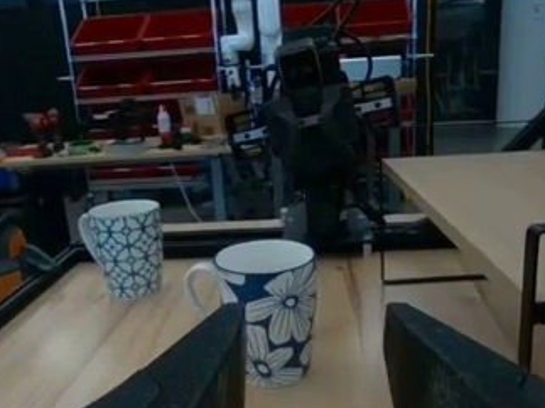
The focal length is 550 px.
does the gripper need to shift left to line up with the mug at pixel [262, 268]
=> Yes.
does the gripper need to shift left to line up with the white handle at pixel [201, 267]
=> Yes.
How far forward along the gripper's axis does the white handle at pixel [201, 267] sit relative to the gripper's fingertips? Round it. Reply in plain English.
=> Roughly 33 cm.
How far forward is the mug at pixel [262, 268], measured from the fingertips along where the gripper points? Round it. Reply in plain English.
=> The mug at pixel [262, 268]: 30 cm.
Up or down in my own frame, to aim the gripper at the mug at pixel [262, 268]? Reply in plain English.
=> Go down.
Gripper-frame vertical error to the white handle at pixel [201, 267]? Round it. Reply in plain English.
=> Move 12 cm down.
